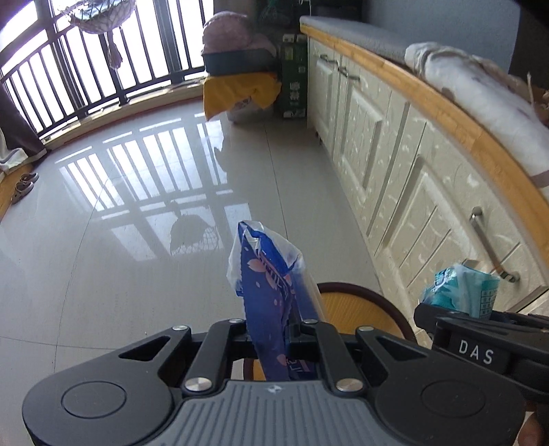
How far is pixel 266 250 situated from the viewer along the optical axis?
0.134 m

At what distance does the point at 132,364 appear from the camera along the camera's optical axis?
0.063 m

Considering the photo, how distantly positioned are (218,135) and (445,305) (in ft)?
3.962

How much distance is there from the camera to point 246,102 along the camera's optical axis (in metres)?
1.008

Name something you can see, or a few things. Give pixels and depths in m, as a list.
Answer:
- blue flowery wrapper (267, 291): 0.117 m
- cabinets (394, 171): 0.446 m
- round wooden bin (356, 308): 0.397 m

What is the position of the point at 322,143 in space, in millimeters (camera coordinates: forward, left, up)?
(1004, -204, 449)

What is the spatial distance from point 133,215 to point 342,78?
846mm

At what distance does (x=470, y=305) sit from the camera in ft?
0.418

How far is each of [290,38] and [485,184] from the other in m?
1.022

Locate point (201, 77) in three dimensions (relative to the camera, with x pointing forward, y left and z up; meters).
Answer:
(1.416, 0.496, 1.180)

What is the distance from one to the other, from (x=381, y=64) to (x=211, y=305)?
662mm

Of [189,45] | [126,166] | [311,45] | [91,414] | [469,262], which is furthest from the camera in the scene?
[189,45]

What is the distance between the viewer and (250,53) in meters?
0.844

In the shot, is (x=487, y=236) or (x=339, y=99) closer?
(x=487, y=236)

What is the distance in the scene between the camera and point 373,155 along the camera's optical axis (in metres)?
0.523

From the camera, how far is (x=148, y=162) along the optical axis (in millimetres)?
1054

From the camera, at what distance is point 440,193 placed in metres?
0.317

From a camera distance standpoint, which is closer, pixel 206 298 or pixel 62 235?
pixel 206 298
